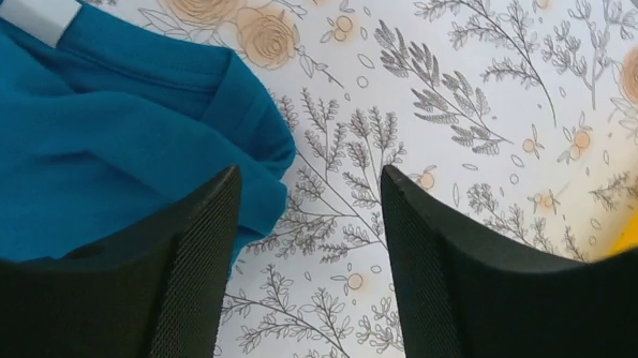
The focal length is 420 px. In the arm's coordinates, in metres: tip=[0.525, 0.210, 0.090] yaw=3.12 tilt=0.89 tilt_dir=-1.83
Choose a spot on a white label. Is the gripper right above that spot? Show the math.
White label: at (35, 5)
Where the gripper would land: (277, 157)
Offset right in the picture ≈ -0.106 m
Offset up in the picture ≈ 0.069 m
Picture right, in the arm's axes = (cos(yaw), sin(yaw)) = (cos(3.12), sin(3.12)) = (-1.000, 0.022)
Picture up, in the arm's axes = (-sin(yaw), cos(yaw)) = (-0.022, -1.000)
Move = offset right · picture right + offset up · picture up = -0.106 · (-1.000, 0.022) + 0.069 · (-0.022, -1.000) = (0.104, -0.071) m
Goal = tip + move = (0.525, 0.210) + (0.104, -0.071) = (0.629, 0.139) m
Distance to move = √(0.104² + (-0.071)²) = 0.126 m
Lined up (within 0.02 m)? 0.126 ≥ 0.02, so no
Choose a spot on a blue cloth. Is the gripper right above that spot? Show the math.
Blue cloth: at (97, 129)
Where the gripper would land: (277, 157)
Offset right in the picture ≈ -0.074 m
Offset up in the picture ≈ 0.015 m
Picture right, in the arm's axes = (cos(yaw), sin(yaw)) = (cos(3.12), sin(3.12)) = (-1.000, 0.022)
Picture up, in the arm's axes = (-sin(yaw), cos(yaw)) = (-0.022, -1.000)
Move = offset right · picture right + offset up · picture up = -0.074 · (-1.000, 0.022) + 0.015 · (-0.022, -1.000) = (0.074, -0.017) m
Goal = tip + move = (0.525, 0.210) + (0.074, -0.017) = (0.599, 0.193) m
Distance to move = √(0.074² + (-0.017)²) = 0.076 m
Lined up (within 0.02 m)? 0.076 ≥ 0.02, so no
